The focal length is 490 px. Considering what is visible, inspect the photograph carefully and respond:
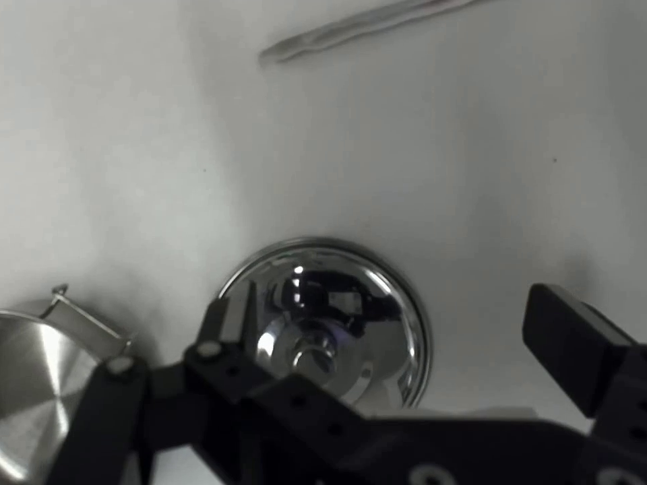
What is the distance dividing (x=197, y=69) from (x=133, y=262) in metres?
0.083

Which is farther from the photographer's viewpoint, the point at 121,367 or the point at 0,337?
the point at 0,337

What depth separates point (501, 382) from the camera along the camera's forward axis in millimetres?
207

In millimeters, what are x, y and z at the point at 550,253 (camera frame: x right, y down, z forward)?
(89, 4, 199)

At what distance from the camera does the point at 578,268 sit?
0.654 feet

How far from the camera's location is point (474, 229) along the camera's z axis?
198 mm

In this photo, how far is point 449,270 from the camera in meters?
0.201

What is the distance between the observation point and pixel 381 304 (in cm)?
20.1

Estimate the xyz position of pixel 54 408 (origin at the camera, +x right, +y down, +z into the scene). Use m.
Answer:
(-0.116, 0.072, 0.208)

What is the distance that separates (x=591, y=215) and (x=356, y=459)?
16.0 centimetres

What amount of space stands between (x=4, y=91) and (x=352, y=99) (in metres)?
0.141

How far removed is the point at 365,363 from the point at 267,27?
0.451ft

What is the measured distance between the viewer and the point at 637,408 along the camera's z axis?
0.094 metres

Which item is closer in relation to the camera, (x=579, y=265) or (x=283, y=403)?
(x=283, y=403)

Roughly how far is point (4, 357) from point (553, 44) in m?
0.252

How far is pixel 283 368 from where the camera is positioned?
20.4 centimetres

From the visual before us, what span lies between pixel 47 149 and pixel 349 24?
13.1 cm

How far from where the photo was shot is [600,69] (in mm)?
188

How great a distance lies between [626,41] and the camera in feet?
0.613

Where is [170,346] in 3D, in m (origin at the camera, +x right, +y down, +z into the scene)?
(-0.066, 0.045, 0.208)

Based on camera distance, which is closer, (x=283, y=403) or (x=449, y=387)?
(x=283, y=403)
